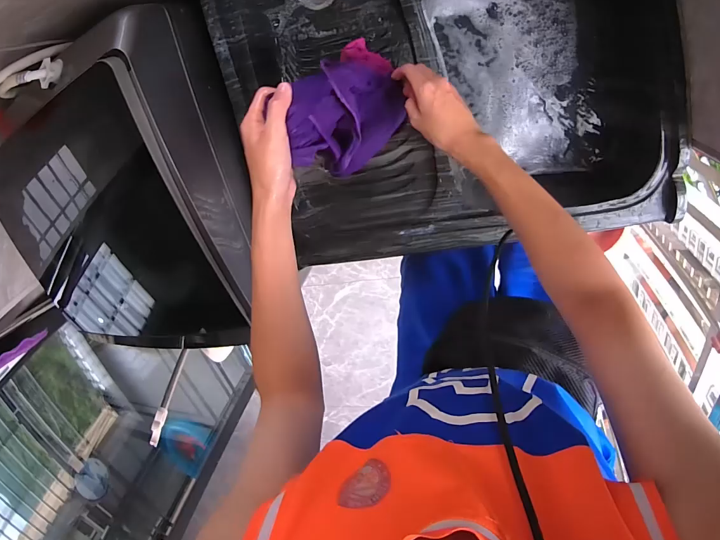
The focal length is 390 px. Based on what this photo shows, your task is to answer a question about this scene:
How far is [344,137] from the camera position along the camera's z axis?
462 millimetres

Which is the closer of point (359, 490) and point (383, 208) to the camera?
point (359, 490)

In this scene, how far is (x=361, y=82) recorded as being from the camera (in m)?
0.43

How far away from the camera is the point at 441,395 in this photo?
0.32m

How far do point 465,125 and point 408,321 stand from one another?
33.9 centimetres

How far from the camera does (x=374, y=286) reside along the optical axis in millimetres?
1599

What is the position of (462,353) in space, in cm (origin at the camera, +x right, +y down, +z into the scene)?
(12.6, 10.5, 46.7)

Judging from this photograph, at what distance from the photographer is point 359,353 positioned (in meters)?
1.85

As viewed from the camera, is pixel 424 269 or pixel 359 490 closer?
pixel 359 490

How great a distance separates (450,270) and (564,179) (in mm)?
271

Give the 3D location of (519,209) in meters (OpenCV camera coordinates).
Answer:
(0.166, -0.061, 0.380)

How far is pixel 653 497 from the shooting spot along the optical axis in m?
0.15

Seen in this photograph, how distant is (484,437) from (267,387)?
0.25 metres

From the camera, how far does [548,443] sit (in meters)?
0.24

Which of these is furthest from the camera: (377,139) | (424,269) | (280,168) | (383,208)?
(424,269)

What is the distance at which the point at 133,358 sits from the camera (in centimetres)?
243.1

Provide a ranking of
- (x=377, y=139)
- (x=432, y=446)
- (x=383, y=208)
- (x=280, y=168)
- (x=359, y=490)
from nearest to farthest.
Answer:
(x=359, y=490), (x=432, y=446), (x=280, y=168), (x=377, y=139), (x=383, y=208)

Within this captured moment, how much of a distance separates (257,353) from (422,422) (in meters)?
0.21

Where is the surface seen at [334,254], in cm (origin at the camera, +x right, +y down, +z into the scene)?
(-4.1, -2.5, 62.4)

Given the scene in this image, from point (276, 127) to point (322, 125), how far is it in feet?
0.20

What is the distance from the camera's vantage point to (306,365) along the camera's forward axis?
438mm

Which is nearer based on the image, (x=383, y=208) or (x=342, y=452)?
(x=342, y=452)

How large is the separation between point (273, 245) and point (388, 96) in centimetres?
26.2
